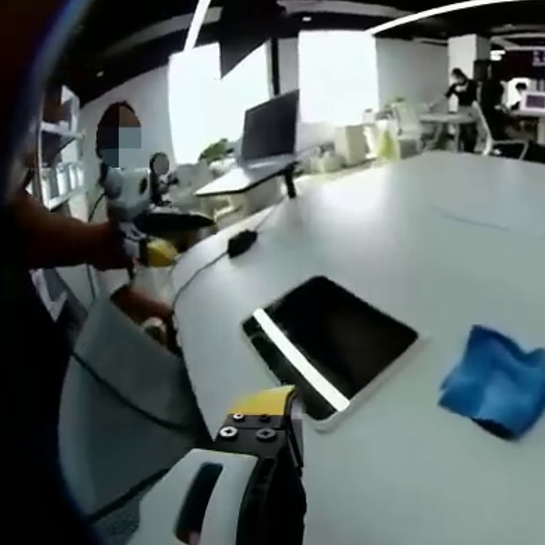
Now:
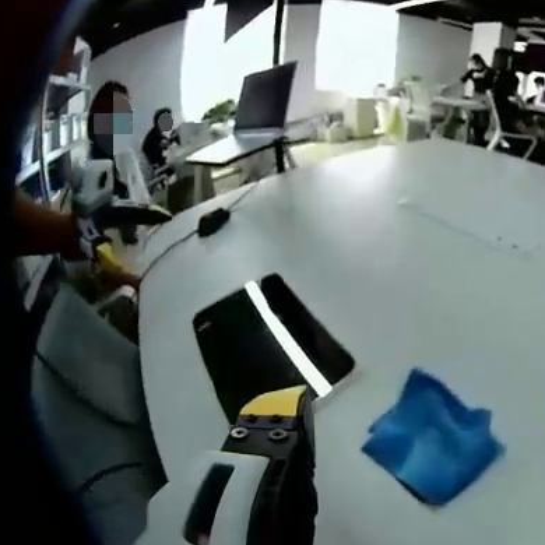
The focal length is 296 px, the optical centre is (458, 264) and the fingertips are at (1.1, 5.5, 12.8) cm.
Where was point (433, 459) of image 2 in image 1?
[506, 396]
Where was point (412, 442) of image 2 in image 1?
[483, 387]
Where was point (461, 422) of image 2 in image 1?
[524, 361]
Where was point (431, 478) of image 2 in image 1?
[507, 413]
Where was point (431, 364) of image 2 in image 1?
[483, 321]
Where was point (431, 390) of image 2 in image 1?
[492, 340]
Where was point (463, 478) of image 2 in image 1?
[535, 408]
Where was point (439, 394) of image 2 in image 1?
[500, 342]
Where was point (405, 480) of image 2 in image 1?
[485, 418]
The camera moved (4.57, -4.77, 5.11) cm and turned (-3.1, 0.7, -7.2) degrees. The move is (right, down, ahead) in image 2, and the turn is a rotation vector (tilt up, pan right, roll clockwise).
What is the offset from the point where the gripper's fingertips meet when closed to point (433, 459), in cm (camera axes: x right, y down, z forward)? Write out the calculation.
Same point in image 1: (506, 396)
Lens distortion: too large to triangulate
Depth ≈ 19.9 cm
Right of the camera ≈ -1.9 cm
Down from the camera ≈ 15.5 cm
Offset = (right, down, depth) − fingertips = (-1.9, 15.5, 19.9) − (1.1, 5.5, 12.8) = (-3.0, 10.0, 7.1) cm
Between the fingers? no
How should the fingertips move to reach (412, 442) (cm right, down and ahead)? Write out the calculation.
Same point in image 1: (483, 387)
Lens distortion: too large to triangulate
Depth ≈ 21.7 cm
Right of the camera ≈ -3.9 cm
Down from the camera ≈ 15.1 cm
Offset = (right, down, depth) − fingertips = (-3.9, 15.1, 21.7) − (1.1, 5.5, 12.8) = (-5.0, 9.6, 8.9) cm
Between the fingers? no
